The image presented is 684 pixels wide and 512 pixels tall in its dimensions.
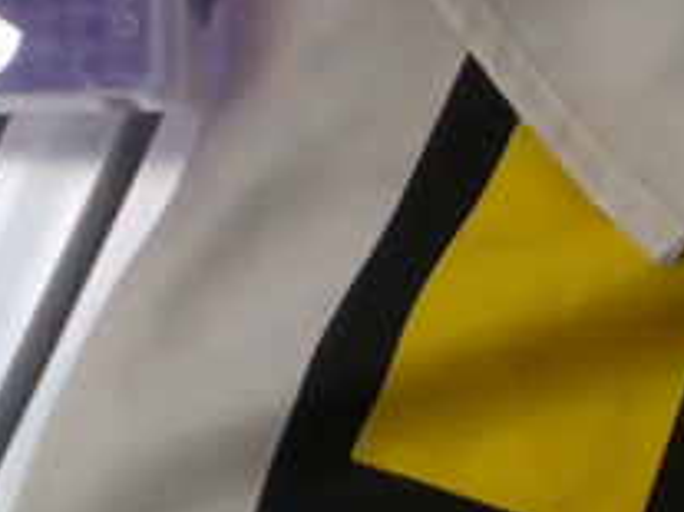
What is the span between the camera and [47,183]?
0.441m

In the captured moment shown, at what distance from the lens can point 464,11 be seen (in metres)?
0.405

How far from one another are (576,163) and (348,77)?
70 millimetres

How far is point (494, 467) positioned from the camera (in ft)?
1.344

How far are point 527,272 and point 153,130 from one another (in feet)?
0.378

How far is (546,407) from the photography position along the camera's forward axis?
1.334 feet

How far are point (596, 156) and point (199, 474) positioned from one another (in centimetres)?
14.0

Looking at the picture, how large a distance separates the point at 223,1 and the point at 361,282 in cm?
8.9

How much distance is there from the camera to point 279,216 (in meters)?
0.418

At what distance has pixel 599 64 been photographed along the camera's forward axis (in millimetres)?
398

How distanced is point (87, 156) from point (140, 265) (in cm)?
3.8

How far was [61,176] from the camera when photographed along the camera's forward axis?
1.444ft

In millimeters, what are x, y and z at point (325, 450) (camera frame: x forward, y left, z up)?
(414, 5, -54)

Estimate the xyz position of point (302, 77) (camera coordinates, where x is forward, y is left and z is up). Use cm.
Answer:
(42.1, 1.1, 4.9)

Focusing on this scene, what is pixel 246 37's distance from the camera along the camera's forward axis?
42.7 cm

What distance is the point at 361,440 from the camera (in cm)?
41.3

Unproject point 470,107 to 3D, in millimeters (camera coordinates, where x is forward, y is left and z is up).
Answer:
(413, -36, 41)

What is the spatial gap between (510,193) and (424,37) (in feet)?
0.163
